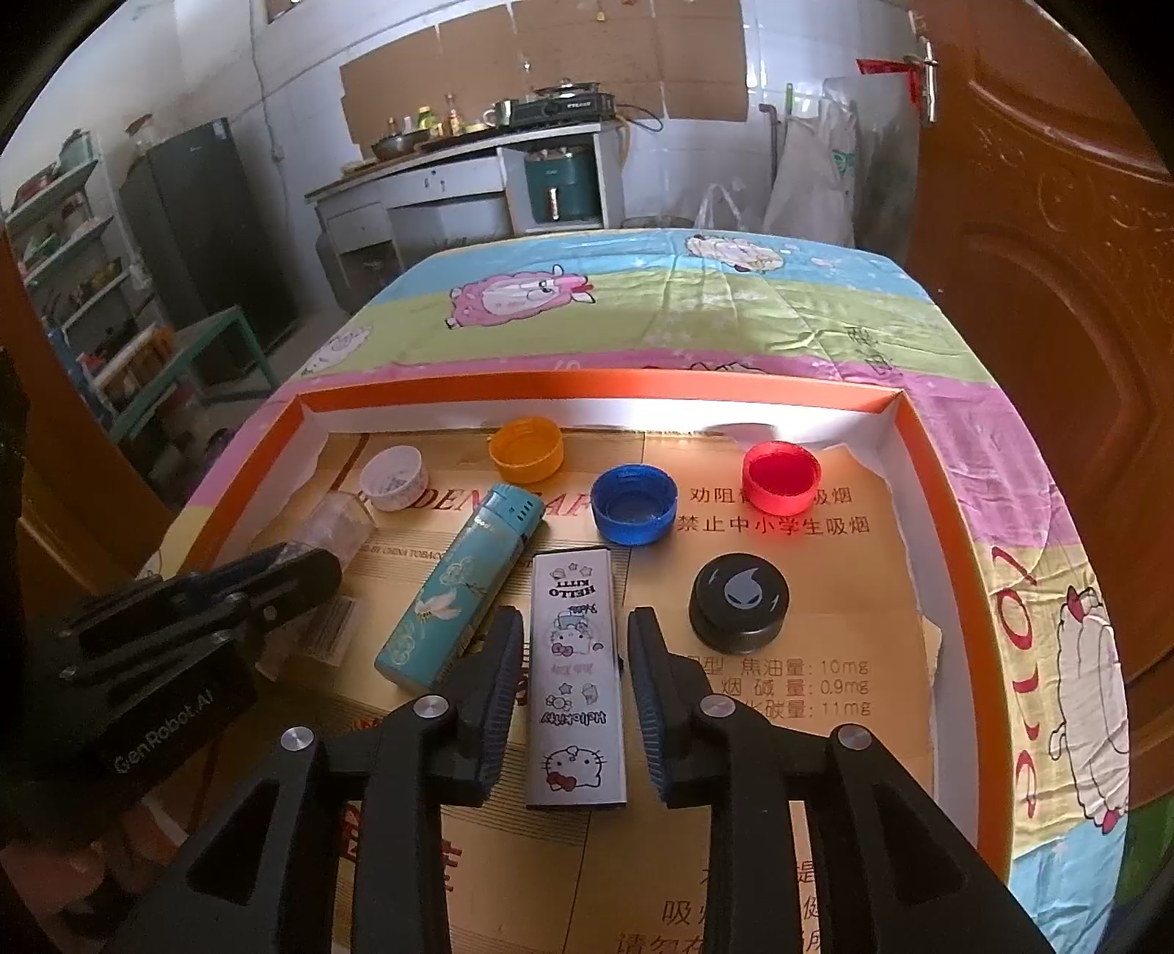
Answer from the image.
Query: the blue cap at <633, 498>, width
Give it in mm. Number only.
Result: 29
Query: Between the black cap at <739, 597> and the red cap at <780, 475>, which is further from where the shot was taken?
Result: red cap
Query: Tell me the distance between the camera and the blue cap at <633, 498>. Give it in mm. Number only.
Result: 159
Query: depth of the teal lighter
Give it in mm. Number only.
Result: 134
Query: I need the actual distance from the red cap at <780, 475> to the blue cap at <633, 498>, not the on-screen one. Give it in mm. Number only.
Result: 58
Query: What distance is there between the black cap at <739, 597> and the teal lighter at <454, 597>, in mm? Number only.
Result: 85
